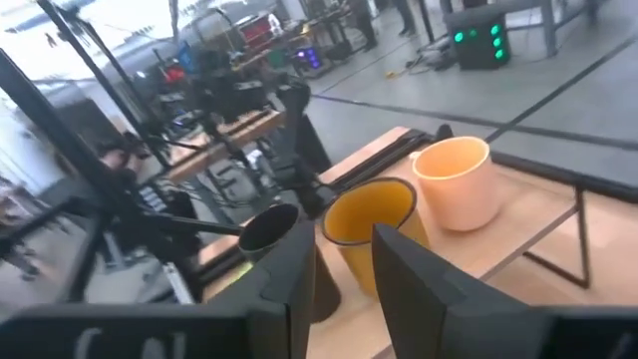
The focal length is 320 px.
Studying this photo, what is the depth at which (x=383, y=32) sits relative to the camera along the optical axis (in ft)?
13.389

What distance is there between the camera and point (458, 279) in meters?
0.066

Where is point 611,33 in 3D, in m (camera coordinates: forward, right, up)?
(2.862, 2.614, 1.302)

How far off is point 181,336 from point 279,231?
0.345 meters

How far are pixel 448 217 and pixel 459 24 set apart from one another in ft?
11.426

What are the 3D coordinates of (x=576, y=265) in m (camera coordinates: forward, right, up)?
(0.458, 0.370, -0.122)

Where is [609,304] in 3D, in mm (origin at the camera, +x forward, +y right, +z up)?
(401, 364, -155)

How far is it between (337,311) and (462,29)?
3569mm

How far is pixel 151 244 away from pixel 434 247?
0.594 meters

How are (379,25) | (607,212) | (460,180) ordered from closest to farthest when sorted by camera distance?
(460,180)
(607,212)
(379,25)

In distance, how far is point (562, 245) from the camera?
19.36 inches

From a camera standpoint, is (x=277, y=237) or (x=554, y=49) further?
(x=554, y=49)

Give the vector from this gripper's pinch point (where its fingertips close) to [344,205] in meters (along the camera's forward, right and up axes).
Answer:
(0.298, 0.023, -0.014)

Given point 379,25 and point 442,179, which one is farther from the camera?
point 379,25

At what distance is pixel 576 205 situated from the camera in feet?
1.222

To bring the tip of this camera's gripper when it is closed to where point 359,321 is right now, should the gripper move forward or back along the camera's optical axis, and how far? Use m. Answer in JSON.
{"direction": "forward", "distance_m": 0.250}

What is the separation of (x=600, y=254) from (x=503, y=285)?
13.7 cm

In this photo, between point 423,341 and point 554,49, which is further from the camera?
point 554,49

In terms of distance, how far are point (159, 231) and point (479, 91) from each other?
122.45 inches

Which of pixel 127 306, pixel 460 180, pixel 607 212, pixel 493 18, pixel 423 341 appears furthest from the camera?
pixel 493 18

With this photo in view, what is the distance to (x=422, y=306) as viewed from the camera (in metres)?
0.067

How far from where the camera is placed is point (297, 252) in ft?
0.249

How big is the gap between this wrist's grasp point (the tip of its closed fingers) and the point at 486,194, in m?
0.318

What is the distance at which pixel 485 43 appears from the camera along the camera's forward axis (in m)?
3.129

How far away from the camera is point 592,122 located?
6.770ft

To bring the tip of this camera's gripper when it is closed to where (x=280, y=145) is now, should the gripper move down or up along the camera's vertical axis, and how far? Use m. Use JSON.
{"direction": "up", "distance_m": 0.110}

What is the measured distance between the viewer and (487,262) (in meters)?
0.354
